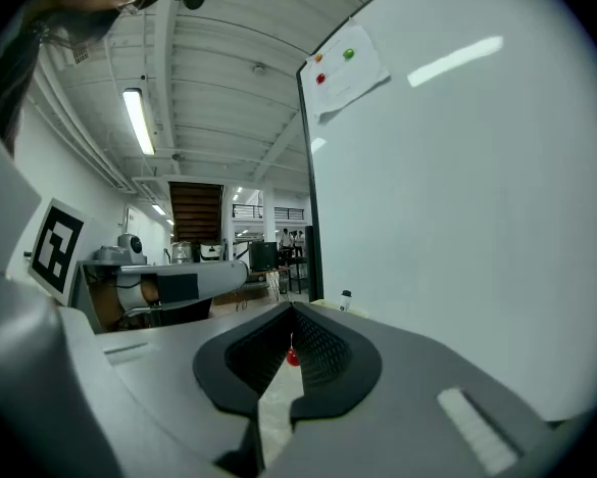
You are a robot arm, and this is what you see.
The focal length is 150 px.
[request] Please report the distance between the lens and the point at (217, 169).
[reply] about 2.7 m
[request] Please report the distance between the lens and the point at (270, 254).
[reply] about 2.7 m
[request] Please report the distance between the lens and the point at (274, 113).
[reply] about 1.7 m
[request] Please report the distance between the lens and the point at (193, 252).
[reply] about 3.2 m
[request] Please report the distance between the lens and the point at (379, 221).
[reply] about 0.2 m
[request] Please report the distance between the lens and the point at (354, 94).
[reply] about 0.2 m
